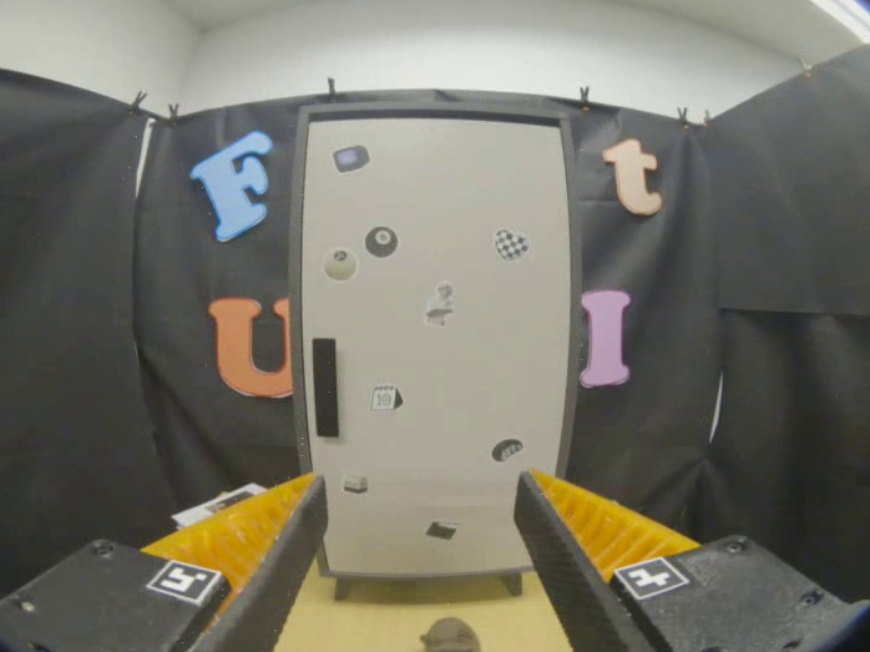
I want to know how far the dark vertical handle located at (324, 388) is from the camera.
It's 52.9 centimeters away.

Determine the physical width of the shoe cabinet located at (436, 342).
Just about 38.9 centimeters.

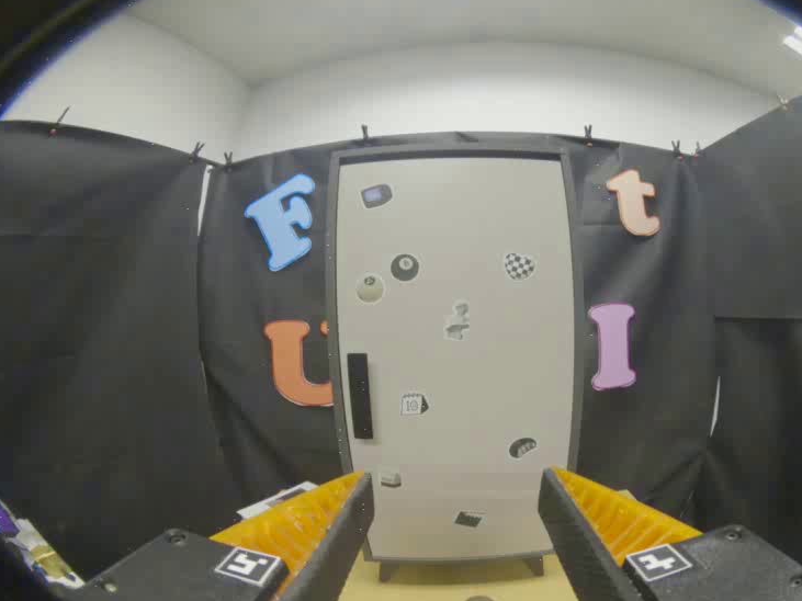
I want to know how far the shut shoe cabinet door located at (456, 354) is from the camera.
It's 53.0 centimeters away.

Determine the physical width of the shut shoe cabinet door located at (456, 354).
Just about 36.3 centimeters.

